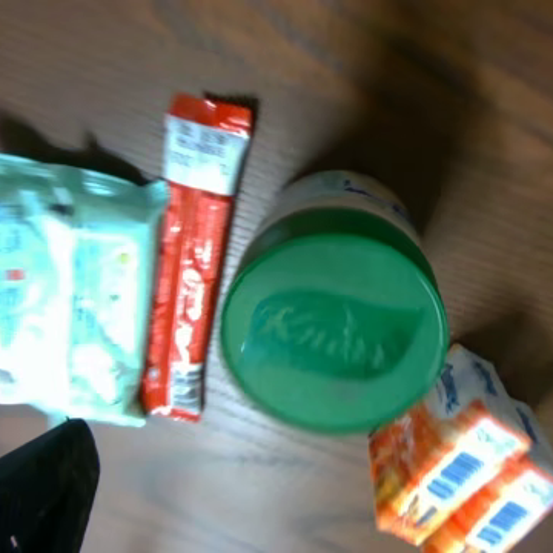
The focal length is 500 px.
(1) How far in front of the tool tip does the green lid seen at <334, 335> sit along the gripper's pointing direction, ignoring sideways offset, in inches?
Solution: 1.9in from the fingertips.
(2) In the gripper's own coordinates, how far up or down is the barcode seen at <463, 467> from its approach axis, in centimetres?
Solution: Go 8.2cm down.
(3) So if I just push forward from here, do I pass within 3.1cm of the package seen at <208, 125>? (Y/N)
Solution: N.
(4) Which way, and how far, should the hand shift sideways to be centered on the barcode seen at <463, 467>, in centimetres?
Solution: Roughly 5.0cm right.
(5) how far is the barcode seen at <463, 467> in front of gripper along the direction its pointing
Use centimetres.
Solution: About 7.7cm.
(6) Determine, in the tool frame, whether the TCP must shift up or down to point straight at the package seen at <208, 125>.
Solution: It's up in the gripper's frame.
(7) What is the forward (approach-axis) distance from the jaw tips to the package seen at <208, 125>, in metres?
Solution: Approx. 0.128m.
